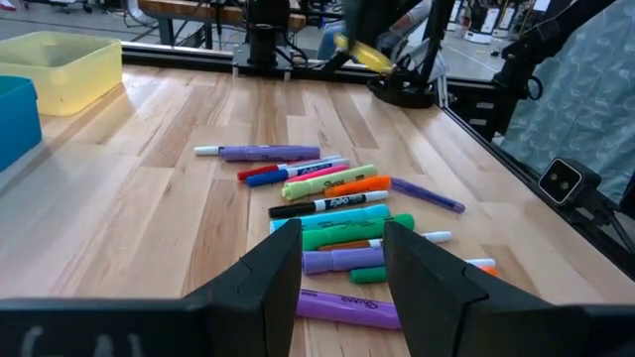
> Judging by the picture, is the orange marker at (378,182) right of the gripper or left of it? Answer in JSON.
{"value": "right"}
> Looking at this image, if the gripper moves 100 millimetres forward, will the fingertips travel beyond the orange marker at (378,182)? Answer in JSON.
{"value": false}
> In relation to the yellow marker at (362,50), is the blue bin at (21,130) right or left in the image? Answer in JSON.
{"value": "left"}
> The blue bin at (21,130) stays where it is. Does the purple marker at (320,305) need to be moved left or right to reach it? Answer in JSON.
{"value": "left"}
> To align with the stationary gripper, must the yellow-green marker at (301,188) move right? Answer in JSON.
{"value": true}
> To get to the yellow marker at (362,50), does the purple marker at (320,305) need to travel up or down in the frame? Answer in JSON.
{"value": "up"}
